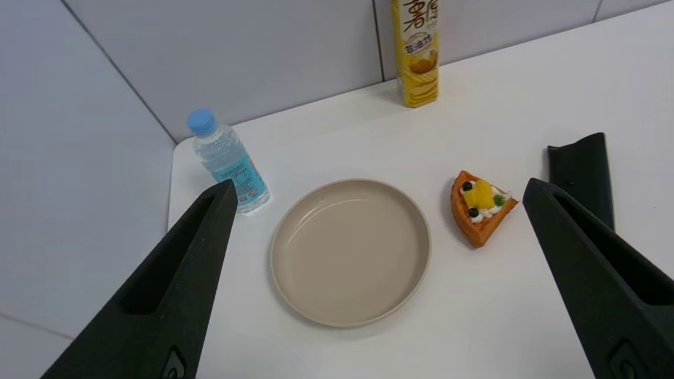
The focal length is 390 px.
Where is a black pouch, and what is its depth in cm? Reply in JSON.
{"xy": [583, 175], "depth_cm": 50.1}
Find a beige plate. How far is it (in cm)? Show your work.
Location: (351, 250)
Opposite edges: (290, 208), (409, 297)
Span in pixels = √((409 − 290)² + (297 − 208)²) = 149 px
Actual span ≈ 20.8 cm
Distance = focal length × actual span / span in pixels = 390 × 20.8 / 149 = 54.4 cm
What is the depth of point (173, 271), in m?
0.087
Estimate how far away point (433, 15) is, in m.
0.526
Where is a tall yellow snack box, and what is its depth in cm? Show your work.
Location: (417, 45)
Opposite edges: (395, 48), (439, 48)
Span in pixels = 439 − 395 = 44 px
Actual span ≈ 6.5 cm
Distance = focal length × actual span / span in pixels = 390 × 6.5 / 44 = 57.6 cm
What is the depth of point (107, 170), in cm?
50.6
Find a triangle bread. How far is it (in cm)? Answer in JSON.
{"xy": [482, 207], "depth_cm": 48.4}
